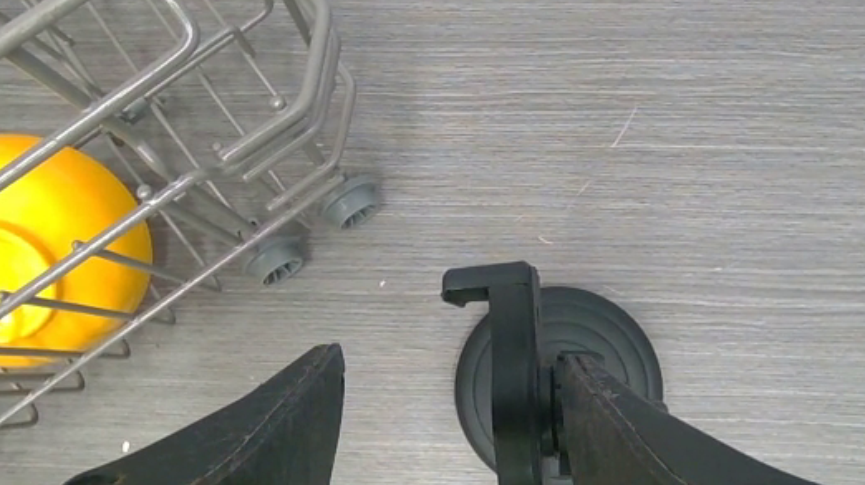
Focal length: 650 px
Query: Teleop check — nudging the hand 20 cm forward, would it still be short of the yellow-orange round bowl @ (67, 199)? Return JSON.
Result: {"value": false}
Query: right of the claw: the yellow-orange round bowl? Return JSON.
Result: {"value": false}
